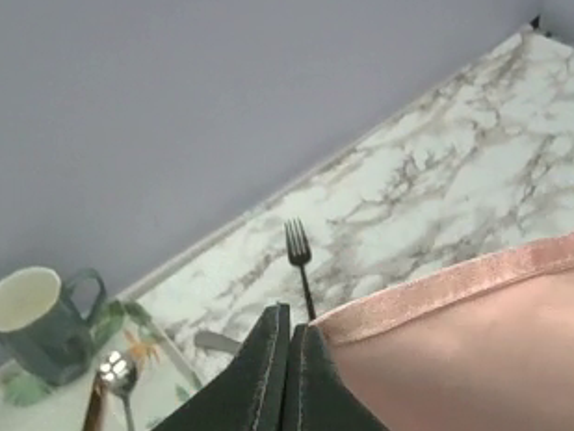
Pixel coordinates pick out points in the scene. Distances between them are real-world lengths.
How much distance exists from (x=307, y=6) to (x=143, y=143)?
24.4cm

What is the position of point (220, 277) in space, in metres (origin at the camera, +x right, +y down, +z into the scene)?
(-0.078, 0.074, 0.865)

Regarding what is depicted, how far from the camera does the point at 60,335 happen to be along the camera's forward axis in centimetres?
75.1

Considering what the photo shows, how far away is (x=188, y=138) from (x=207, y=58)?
0.094 metres

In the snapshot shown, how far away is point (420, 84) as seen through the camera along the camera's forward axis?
102.8cm

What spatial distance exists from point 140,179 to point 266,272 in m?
0.178

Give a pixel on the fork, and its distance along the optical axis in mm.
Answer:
(301, 264), 849 mm

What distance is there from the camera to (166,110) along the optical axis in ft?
2.636

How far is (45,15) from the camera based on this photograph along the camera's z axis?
2.216 feet

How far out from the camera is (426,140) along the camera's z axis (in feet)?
3.151

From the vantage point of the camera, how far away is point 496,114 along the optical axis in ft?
3.172

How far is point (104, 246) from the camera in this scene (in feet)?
2.763

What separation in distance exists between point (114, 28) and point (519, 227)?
48.4 cm

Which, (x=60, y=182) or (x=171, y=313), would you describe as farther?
(x=171, y=313)

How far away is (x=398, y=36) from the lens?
37.62 inches

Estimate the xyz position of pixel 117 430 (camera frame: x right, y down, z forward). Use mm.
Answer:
(-171, 218, 739)

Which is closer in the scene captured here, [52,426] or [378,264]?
[52,426]

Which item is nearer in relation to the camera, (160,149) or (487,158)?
(160,149)
